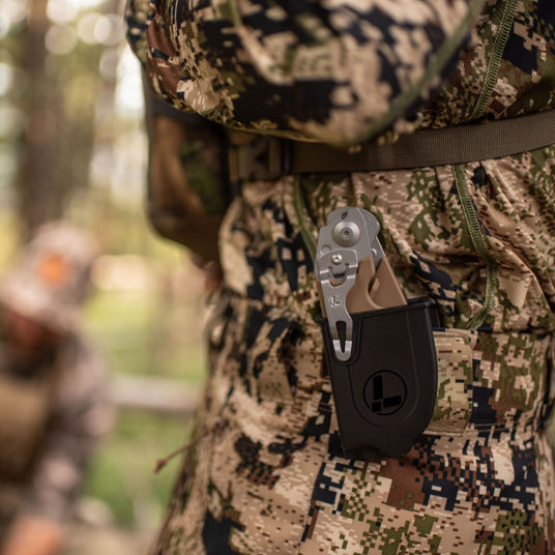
camera-to-multi-tool at (373, 340) distance	48.6cm
estimated 3D distance, the multi-tool at (373, 340) to the belt strap at (401, 150)	10.9cm
point (523, 298) to point (321, 430) dist	13.8cm
